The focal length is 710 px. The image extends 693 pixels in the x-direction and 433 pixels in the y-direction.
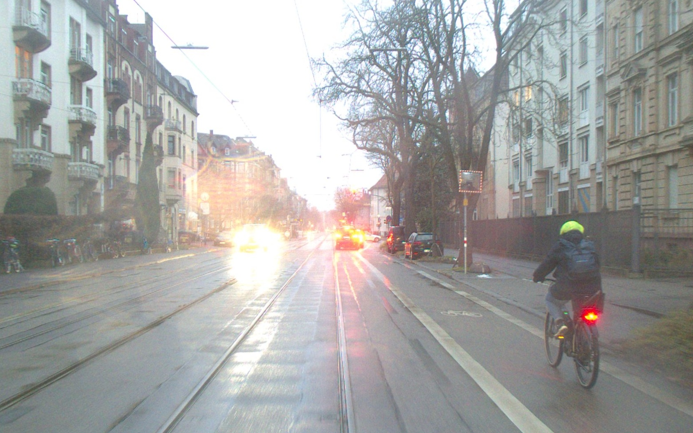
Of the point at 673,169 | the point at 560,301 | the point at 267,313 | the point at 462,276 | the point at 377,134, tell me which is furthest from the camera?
the point at 377,134

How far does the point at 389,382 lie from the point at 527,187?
50.6m

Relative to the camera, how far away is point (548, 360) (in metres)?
7.79

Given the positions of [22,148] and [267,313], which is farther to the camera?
[22,148]

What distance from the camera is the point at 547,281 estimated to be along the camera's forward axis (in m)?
8.11

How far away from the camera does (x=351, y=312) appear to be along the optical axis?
13102mm

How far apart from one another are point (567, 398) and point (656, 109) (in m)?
29.6

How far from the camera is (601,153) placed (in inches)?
1602

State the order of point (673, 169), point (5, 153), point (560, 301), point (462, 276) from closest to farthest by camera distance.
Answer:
1. point (560, 301)
2. point (462, 276)
3. point (673, 169)
4. point (5, 153)

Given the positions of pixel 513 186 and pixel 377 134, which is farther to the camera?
pixel 513 186

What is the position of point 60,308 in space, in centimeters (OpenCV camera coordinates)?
(-584, 180, 1459)

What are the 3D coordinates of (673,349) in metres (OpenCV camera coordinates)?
(3.88, 1.50, 8.45)

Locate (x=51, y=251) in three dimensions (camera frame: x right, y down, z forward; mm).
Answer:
(-11658, 1334, 28254)

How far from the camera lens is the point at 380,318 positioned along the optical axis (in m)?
12.3

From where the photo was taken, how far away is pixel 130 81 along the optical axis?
60443 millimetres

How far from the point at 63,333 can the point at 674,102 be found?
1166 inches

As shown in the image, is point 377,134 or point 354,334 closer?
point 354,334

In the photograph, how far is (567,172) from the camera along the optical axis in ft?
152

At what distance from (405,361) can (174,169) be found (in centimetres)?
6751

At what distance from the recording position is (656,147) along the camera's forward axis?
108 feet

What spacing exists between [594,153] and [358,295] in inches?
1111

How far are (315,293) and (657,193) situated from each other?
872 inches

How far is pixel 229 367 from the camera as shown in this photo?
320 inches
